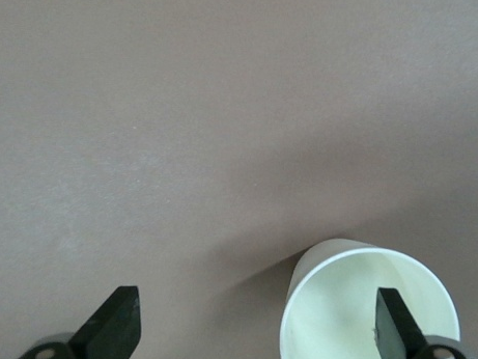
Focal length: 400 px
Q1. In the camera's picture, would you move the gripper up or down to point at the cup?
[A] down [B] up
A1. A

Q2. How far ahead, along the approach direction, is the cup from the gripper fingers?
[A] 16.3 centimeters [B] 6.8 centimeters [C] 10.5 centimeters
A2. B

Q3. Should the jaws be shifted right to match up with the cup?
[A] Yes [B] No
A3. A

